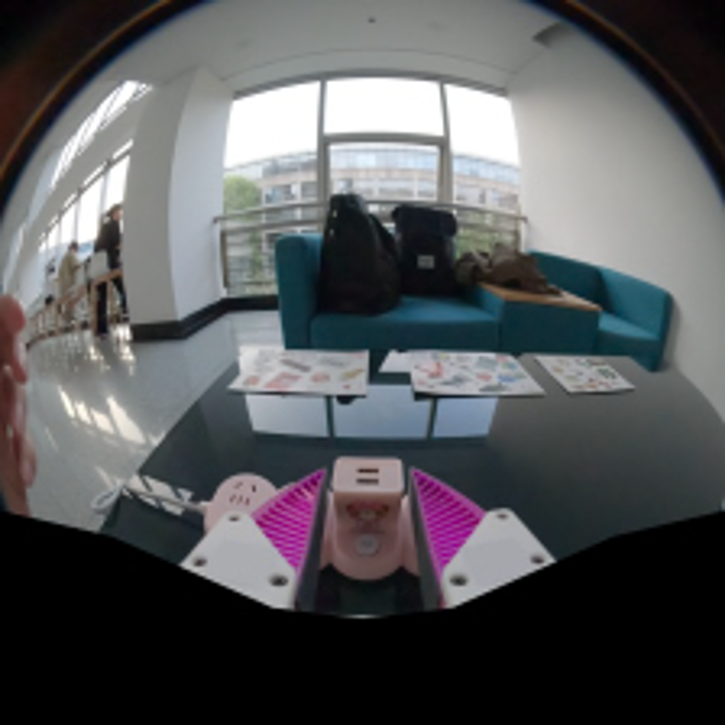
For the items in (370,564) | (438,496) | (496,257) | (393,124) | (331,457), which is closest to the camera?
(438,496)

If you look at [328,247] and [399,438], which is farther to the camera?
[328,247]

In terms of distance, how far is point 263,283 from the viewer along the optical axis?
9.516ft

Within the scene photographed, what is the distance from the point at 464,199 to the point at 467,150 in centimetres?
60.2

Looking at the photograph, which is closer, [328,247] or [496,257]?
[328,247]

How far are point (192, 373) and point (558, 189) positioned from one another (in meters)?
3.138

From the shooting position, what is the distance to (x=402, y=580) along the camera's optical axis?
0.150m

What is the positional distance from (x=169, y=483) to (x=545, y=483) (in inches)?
14.88

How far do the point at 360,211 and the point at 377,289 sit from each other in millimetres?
242

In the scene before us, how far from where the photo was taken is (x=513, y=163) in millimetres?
2156

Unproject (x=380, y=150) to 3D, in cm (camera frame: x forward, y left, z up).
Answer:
(232.7, -17.6, 219.1)

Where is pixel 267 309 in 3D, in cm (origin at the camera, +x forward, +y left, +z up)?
(288.3, 103.2, 56.3)

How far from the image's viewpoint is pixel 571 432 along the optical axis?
283 millimetres

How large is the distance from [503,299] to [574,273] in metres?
0.990

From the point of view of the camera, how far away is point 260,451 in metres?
0.278

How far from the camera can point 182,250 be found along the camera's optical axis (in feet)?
6.715

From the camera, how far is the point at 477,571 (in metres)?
0.062

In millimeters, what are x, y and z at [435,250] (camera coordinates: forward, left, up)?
(1132, -311, 479)

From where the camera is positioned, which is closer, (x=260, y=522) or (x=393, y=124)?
(x=260, y=522)

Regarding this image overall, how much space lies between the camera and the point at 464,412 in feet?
1.122

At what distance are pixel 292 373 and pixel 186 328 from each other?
2328mm

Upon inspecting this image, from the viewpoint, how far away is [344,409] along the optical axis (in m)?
0.354

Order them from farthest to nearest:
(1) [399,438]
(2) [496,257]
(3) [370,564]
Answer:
(2) [496,257], (1) [399,438], (3) [370,564]
